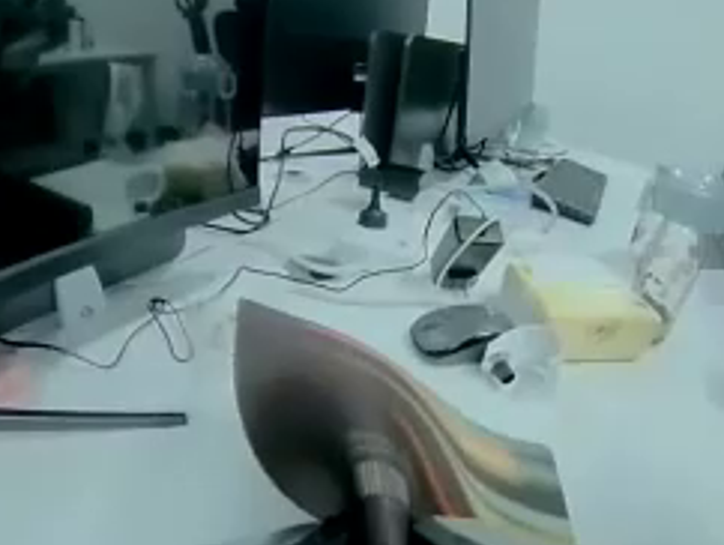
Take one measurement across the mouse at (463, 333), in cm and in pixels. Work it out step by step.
Real size ≈ 7.6 cm
Edges: (411, 333), (501, 333)
Size in pixels = 501 − 411 = 90 px
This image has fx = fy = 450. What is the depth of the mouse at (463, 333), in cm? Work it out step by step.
Distance = focal length × real size / size in pixels = 450 × 7.6 / 90 = 38.0 cm
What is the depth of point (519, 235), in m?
0.605
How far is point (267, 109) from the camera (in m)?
0.714
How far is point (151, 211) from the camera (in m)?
0.283
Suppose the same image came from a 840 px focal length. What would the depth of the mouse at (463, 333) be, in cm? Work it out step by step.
Distance = focal length × real size / size in pixels = 840 × 7.6 / 90 = 70.9 cm
